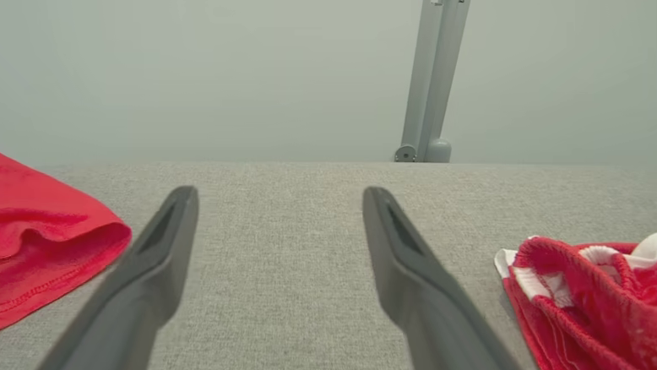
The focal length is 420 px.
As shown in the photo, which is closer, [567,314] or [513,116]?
[567,314]

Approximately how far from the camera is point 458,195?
1.203ft

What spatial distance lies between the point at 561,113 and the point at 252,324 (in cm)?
69.5

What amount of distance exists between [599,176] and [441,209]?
17.8cm

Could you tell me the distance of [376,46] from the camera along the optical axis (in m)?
0.64

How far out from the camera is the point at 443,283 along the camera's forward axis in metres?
0.08

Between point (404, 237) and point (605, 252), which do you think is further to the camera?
point (605, 252)

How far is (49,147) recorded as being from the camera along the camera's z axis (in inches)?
26.57

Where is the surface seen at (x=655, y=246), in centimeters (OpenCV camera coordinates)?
(17.3, 3.2, 24.1)

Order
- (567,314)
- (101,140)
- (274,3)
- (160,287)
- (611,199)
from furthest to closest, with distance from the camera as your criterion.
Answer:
(101,140), (274,3), (611,199), (567,314), (160,287)

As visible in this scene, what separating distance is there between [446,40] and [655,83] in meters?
0.36

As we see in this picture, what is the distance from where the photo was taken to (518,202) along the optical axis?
36.1 cm

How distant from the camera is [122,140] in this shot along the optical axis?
68.1 centimetres

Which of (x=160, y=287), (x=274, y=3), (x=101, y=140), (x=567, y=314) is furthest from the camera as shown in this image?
(x=101, y=140)

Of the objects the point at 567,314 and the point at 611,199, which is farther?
the point at 611,199

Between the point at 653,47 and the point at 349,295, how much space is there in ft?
2.33

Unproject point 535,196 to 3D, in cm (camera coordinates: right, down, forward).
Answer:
(17.1, 0.9, 37.1)

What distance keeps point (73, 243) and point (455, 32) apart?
0.60 meters

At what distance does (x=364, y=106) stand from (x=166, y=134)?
339 millimetres

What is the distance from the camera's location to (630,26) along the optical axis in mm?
670

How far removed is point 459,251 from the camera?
0.971 feet

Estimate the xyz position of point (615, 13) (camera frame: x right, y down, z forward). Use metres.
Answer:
(0.422, -0.255, 0.658)

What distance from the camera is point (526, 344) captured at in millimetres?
234
